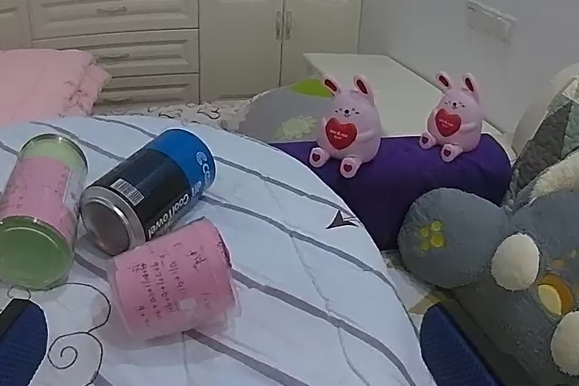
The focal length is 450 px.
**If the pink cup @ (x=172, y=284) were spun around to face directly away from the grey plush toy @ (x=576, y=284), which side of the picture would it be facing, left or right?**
Left

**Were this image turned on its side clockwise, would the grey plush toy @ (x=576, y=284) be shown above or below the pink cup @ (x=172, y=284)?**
Below

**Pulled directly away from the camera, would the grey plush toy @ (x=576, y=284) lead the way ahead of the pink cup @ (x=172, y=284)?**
Yes

